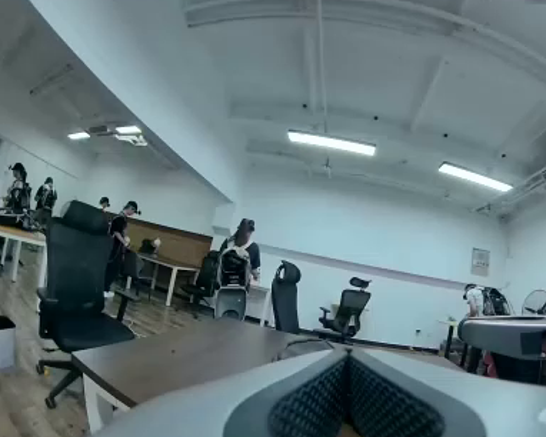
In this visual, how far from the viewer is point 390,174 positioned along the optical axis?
11.021ft

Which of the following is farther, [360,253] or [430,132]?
[360,253]

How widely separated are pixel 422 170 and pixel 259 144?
9.689ft

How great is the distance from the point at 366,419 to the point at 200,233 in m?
4.442

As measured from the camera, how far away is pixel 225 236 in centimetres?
420.5

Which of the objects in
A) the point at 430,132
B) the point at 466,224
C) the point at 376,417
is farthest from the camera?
the point at 466,224

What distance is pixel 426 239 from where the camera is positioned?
10.344ft

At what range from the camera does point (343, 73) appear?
227.2 centimetres

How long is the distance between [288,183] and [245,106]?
1.526m

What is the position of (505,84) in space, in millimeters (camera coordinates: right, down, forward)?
(2283, -1610, 1275)

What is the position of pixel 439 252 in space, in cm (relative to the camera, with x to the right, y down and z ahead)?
(290.4, 55.0, 302.3)

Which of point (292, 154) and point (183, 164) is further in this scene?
point (292, 154)

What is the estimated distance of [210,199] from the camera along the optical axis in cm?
440.3

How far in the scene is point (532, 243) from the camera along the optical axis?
1.913m

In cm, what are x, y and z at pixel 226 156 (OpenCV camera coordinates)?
(-77.4, -100.6, 364.8)

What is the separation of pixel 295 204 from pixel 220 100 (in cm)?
207.1

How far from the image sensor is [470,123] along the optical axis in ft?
6.380

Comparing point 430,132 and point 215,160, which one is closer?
point 430,132

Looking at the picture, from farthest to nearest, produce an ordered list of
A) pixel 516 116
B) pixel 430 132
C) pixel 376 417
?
pixel 430 132, pixel 516 116, pixel 376 417

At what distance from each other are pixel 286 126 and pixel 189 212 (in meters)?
2.505

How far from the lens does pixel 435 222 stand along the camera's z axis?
318.0 centimetres

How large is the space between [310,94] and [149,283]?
14.365 feet

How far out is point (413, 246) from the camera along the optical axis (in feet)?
10.475
